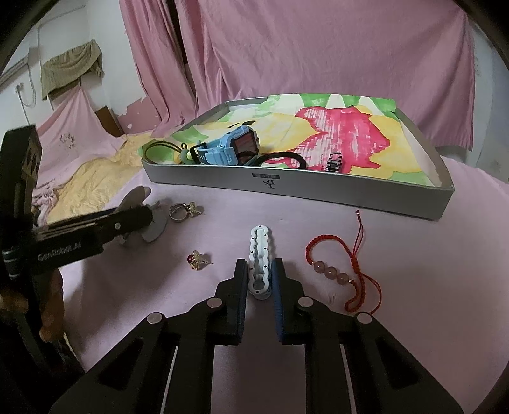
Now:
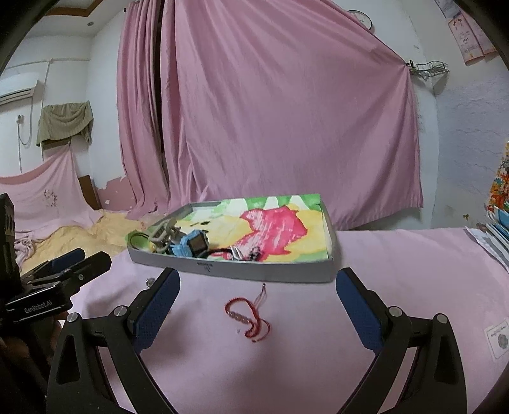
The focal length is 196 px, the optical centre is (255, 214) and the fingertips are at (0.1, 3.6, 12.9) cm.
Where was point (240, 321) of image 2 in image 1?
[335, 280]
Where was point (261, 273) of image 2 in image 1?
[351, 193]
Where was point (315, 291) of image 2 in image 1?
[428, 232]
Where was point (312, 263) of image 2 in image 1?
[426, 189]
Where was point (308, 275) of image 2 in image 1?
[417, 206]
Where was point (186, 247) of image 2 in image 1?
[229, 150]
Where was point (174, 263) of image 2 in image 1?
[213, 177]
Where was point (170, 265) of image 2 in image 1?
[207, 182]
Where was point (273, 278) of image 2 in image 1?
[369, 203]
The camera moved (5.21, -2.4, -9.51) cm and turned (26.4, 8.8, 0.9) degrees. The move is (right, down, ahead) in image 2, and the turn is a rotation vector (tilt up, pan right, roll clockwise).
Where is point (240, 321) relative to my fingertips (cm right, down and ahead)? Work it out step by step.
Match in image 1: (335, 280)
Lens distortion: too large to triangulate
Depth by eye: about 18.6 cm
Right of the camera: about -1.6 cm
Down from the camera: about 11.4 cm
Offset = (right, down, depth) - fingertips = (-1.6, 11.4, 18.6) - (0.1, 3.6, 12.9) = (-1.7, 7.8, 5.7) cm
Would closing now pinch that exact spot? no
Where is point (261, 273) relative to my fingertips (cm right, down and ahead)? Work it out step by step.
Match in image 1: (351, 193)
Lens distortion: too large to triangulate
Depth by eye: about 23.5 cm
Right of the camera: about 0.6 cm
Down from the camera: about 7.2 cm
Offset = (right, down, depth) - fingertips = (0.6, 7.2, 23.5) - (0.1, 3.6, 12.9) = (0.5, 3.6, 10.6) cm
Would closing now pinch that exact spot? no
